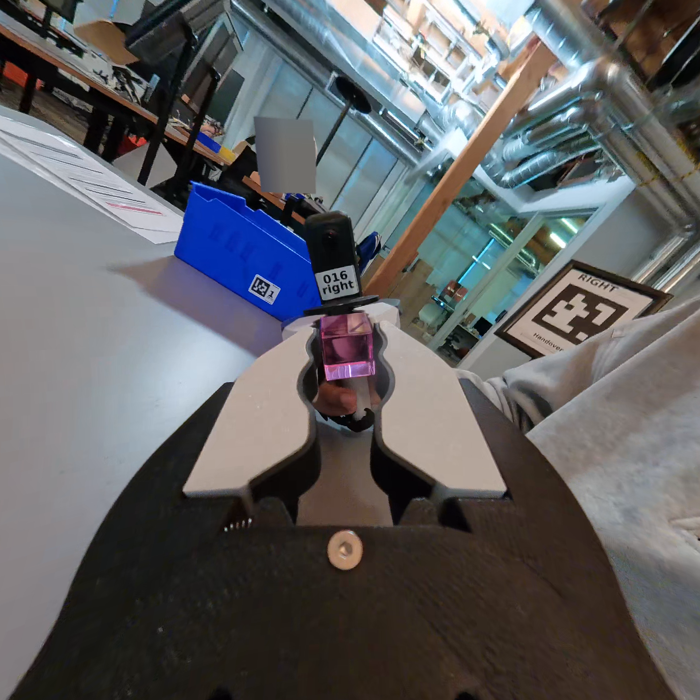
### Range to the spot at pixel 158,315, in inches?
about 11.2 in

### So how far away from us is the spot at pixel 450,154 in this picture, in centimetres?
about 378.5 cm

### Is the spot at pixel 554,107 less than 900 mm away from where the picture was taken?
no

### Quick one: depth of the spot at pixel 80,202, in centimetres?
about 37.7 cm

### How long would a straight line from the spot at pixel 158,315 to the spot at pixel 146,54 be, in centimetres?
about 103.0 cm

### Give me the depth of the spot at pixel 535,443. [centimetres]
about 29.4 cm

